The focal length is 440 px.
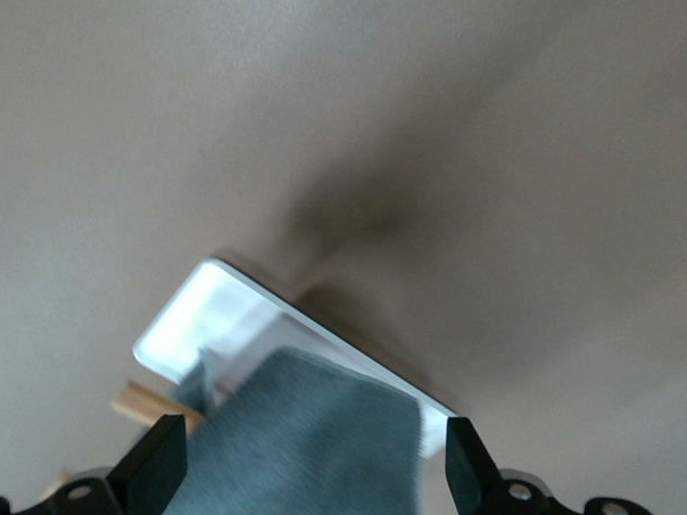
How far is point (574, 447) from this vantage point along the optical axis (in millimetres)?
372

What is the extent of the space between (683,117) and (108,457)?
0.489 metres

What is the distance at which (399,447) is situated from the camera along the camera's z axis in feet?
0.885

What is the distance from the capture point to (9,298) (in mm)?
301

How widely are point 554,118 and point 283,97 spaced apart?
0.148 metres

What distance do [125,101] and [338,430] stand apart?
21.2 centimetres

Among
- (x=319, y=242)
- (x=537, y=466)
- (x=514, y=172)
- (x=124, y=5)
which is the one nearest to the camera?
(x=124, y=5)

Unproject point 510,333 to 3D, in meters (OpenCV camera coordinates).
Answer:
(0.119, 0.054, 0.312)

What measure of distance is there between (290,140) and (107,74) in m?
0.101

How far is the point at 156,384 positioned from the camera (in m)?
0.341

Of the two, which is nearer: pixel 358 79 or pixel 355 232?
pixel 358 79

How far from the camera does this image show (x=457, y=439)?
0.132 m

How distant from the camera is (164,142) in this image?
24.8cm

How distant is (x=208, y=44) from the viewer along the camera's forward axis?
8.78 inches

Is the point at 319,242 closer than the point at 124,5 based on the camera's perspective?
No

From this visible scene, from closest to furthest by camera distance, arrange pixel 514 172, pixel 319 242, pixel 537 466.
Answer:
pixel 514 172 < pixel 319 242 < pixel 537 466

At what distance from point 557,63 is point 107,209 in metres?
0.268

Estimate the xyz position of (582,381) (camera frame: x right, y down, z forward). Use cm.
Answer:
(18.3, 9.5, 33.4)

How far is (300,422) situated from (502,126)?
19.0 cm

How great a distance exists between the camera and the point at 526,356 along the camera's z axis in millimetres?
322

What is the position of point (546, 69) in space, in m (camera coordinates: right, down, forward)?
(0.106, -0.098, 0.227)

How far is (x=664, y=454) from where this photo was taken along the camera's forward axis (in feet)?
1.228

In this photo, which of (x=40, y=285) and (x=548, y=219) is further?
(x=40, y=285)
